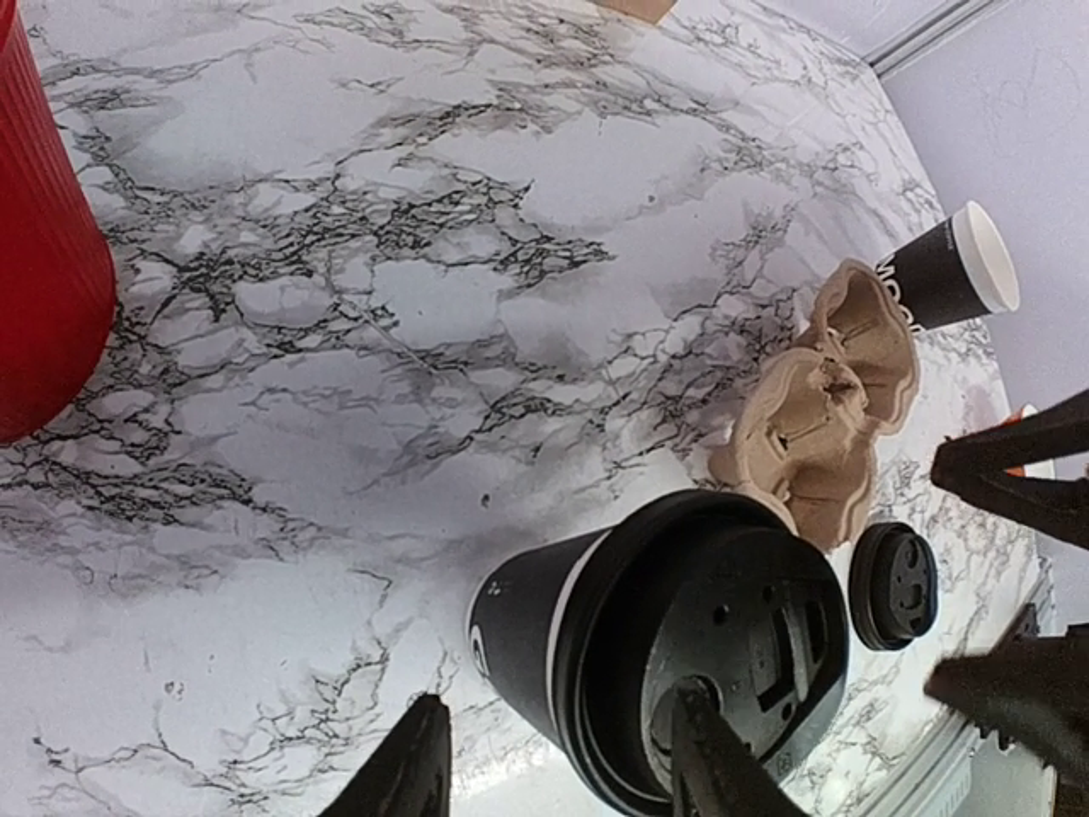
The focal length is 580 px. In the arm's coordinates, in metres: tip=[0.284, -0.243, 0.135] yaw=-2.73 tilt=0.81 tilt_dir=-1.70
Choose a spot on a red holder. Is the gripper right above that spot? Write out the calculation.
Red holder: at (55, 327)
Spot straight below the gripper: (402, 633)
Offset right in the picture ≈ -0.131 m
Offset up in the picture ≈ 0.091 m
Picture right, in the arm's axes = (cos(yaw), sin(yaw)) = (cos(-2.73), sin(-2.73)) = (-0.916, -0.400)
Picture up, in the arm's axes = (-sin(yaw), cos(yaw)) = (0.400, -0.916)
Move = offset right * picture right + offset up * picture up = -0.131 * (-0.916, -0.400) + 0.091 * (0.400, -0.916) = (0.156, -0.031) m
New position = tip + move = (0.284, -0.243) + (0.156, -0.031) = (0.440, -0.274) m
Distance to move = sqrt(0.156^2 + (-0.031)^2) = 0.159 m
Lined up (within 0.02 m)? 0.159 >= 0.02, so no
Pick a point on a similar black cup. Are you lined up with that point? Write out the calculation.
Similar black cup: at (701, 591)
Spot straight below the gripper: (402, 633)
Offset right in the picture ≈ 0.035 m
Offset up in the picture ≈ 0.021 m
Picture right, in the arm's axes = (cos(yaw), sin(yaw)) = (cos(-2.73), sin(-2.73)) = (-0.916, -0.400)
Picture up, in the arm's axes = (-sin(yaw), cos(yaw)) = (0.400, -0.916)
Move = offset right * picture right + offset up * picture up = 0.035 * (-0.916, -0.400) + 0.021 * (0.400, -0.916) = (-0.024, -0.033) m
New position = tip + move = (0.284, -0.243) + (-0.024, -0.033) = (0.260, -0.276) m
Distance to move = sqrt((-0.024)^2 + (-0.033)^2) = 0.041 m
Lined up (within 0.02 m)? 0.041 >= 0.02, so no
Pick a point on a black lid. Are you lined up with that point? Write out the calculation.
Black lid: at (894, 565)
Spot straight below the gripper: (402, 633)
Offset right in the picture ≈ 0.295 m
Offset up in the picture ≈ 0.011 m
Picture right, in the arm's axes = (cos(yaw), sin(yaw)) = (cos(-2.73), sin(-2.73)) = (-0.916, -0.400)
Picture up, in the arm's axes = (-sin(yaw), cos(yaw)) = (0.400, -0.916)
Move = offset right * picture right + offset up * picture up = 0.295 * (-0.916, -0.400) + 0.011 * (0.400, -0.916) = (-0.266, -0.128) m
New position = tip + move = (0.284, -0.243) + (-0.266, -0.128) = (0.018, -0.371) m
Distance to move = sqrt((-0.266)^2 + (-0.128)^2) = 0.295 m
Lined up (within 0.02 m)? 0.295 >= 0.02, so no
